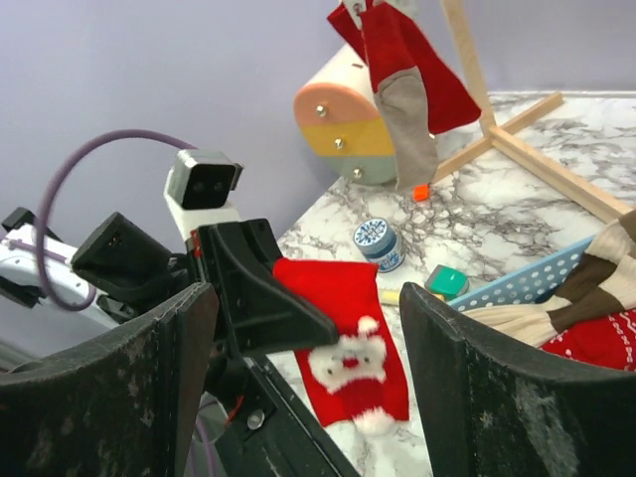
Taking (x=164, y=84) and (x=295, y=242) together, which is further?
(x=295, y=242)

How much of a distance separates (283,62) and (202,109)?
0.21 meters

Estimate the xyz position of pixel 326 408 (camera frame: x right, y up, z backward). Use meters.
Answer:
(0.004, -0.115, -0.266)

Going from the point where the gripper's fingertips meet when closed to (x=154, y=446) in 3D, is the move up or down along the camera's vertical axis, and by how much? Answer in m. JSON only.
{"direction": "down", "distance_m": 0.031}

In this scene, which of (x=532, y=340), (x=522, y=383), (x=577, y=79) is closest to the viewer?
(x=522, y=383)

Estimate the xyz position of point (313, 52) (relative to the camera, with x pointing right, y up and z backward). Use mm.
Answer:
(-17, 418, -856)

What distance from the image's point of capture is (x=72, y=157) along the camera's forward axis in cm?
67.8

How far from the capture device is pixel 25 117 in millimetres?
629

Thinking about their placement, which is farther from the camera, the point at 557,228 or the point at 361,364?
the point at 557,228

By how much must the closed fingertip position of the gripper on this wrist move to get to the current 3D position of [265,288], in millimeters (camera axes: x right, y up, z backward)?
(-32, -13, -121)

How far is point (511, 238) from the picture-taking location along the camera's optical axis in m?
0.57

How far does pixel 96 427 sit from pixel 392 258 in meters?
0.59

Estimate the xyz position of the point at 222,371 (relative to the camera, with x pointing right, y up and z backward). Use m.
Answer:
(-0.154, -0.202, -0.603)

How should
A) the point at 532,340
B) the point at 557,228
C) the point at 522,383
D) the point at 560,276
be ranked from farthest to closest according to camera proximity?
1. the point at 557,228
2. the point at 560,276
3. the point at 532,340
4. the point at 522,383

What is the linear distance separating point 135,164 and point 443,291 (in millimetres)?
601

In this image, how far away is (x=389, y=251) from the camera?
0.63m

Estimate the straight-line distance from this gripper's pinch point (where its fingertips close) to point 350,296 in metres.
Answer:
0.11

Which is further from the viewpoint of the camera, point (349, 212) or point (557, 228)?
point (349, 212)

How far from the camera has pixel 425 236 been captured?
2.175ft

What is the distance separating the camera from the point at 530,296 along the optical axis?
456mm

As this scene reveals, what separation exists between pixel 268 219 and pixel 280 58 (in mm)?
353

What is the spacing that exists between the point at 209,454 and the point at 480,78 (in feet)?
2.40

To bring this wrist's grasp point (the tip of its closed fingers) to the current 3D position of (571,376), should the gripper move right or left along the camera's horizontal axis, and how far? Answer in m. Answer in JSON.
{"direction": "right", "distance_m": 0.044}

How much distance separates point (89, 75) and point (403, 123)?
0.56 meters

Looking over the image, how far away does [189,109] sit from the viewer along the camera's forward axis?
75.8cm

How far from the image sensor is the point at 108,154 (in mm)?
710

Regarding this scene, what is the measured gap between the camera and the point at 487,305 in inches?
17.99
